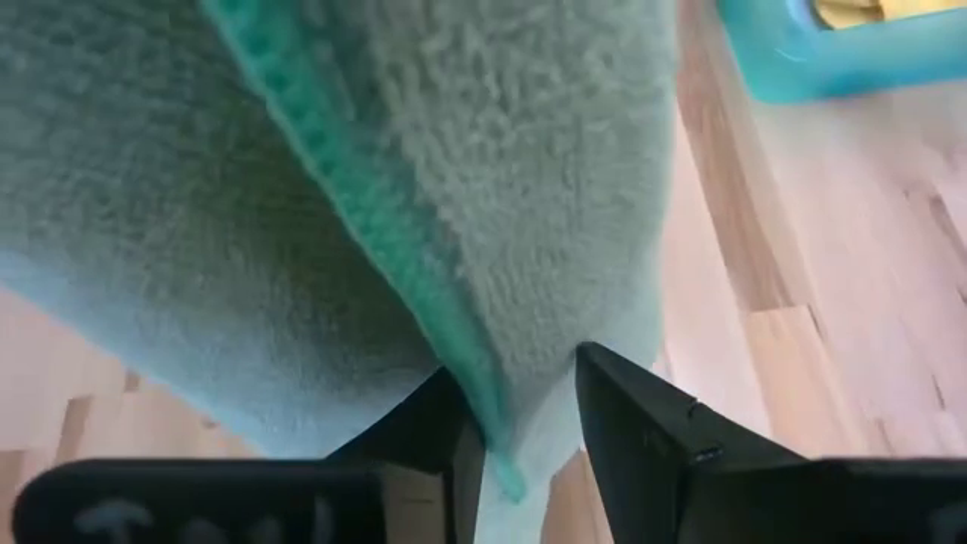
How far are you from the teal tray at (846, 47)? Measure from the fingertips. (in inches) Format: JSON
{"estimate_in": 12.2}
